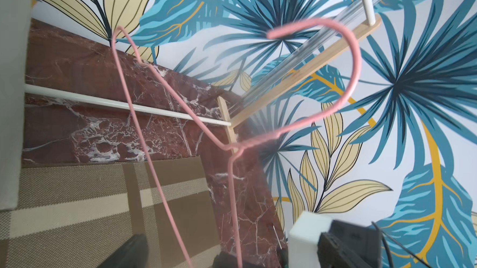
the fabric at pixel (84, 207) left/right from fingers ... 24 cm left
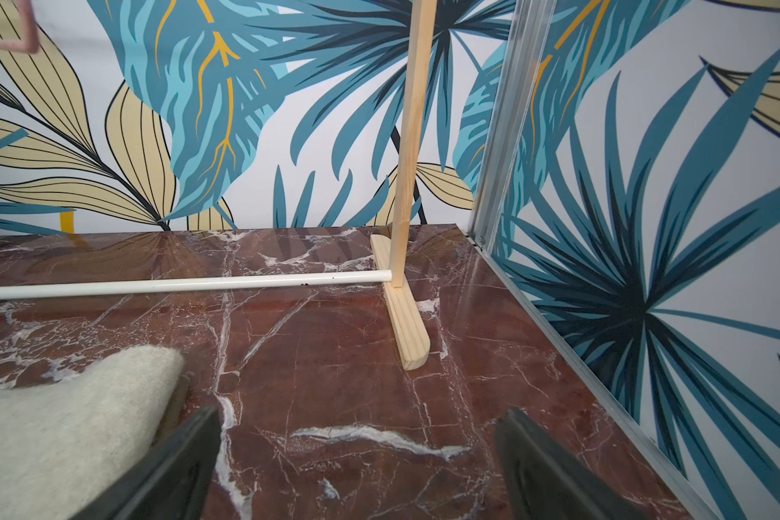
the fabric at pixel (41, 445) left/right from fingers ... 19 cm left
